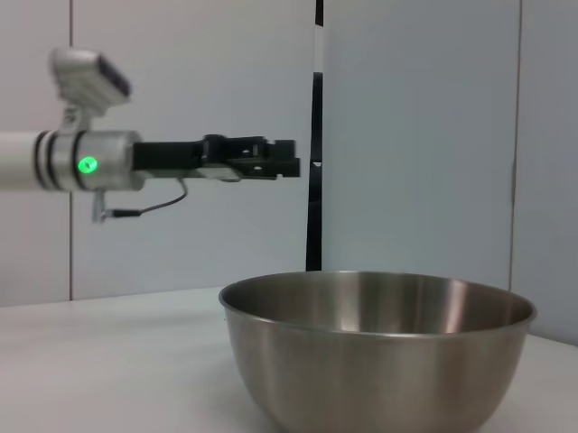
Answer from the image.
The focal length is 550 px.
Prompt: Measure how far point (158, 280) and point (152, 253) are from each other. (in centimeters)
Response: 4.3 cm

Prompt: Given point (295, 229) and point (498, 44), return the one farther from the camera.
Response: point (295, 229)

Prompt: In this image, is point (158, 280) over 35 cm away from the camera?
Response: yes

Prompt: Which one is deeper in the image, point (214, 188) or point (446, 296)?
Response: point (214, 188)

